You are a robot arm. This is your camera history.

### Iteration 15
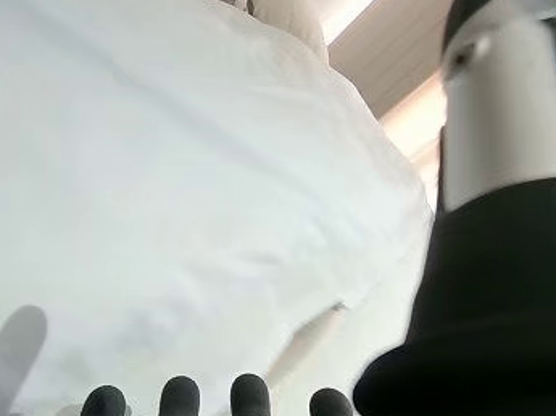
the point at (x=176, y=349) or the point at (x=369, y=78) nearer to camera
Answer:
the point at (x=176, y=349)
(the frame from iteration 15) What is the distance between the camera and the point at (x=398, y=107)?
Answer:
about 2.70 metres
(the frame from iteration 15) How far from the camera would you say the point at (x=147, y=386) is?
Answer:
about 0.23 metres

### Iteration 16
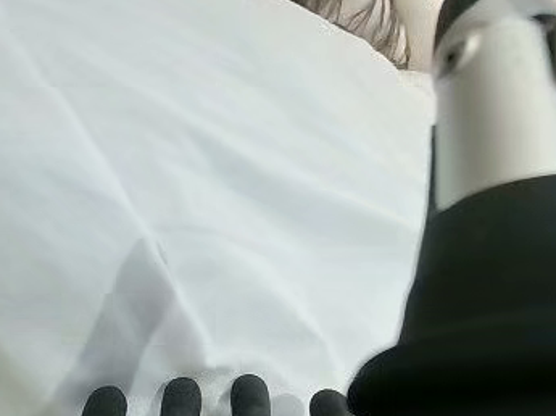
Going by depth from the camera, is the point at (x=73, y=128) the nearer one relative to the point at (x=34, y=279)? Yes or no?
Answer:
no
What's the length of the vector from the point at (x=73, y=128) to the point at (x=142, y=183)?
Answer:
about 0.03 metres
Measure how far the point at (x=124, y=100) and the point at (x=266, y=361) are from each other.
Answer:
about 0.13 metres

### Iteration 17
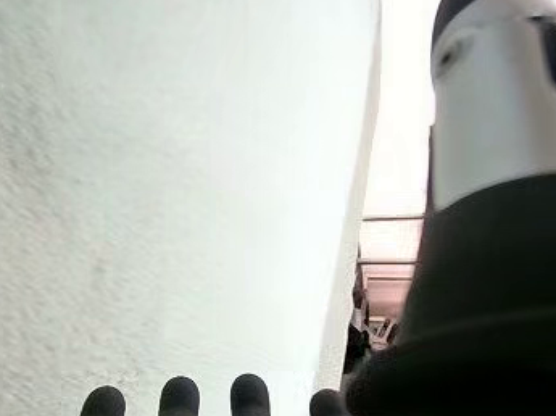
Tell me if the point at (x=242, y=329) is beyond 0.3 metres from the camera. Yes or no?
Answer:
yes
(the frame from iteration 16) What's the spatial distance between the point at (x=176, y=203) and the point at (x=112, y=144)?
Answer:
about 0.04 metres
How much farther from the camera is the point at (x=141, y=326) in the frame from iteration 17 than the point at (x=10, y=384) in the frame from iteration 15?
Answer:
0.17 metres
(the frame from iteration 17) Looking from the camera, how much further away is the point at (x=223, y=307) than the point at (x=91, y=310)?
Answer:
about 0.15 metres
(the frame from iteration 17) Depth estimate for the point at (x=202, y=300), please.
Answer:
about 0.43 metres
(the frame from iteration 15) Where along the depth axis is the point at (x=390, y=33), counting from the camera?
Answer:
about 2.54 metres
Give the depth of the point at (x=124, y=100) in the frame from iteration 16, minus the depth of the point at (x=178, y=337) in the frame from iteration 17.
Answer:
-0.17 metres
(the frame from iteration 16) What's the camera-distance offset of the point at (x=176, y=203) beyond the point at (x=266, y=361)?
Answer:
about 0.03 metres
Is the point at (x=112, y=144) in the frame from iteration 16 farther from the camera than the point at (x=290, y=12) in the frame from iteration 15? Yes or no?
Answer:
no
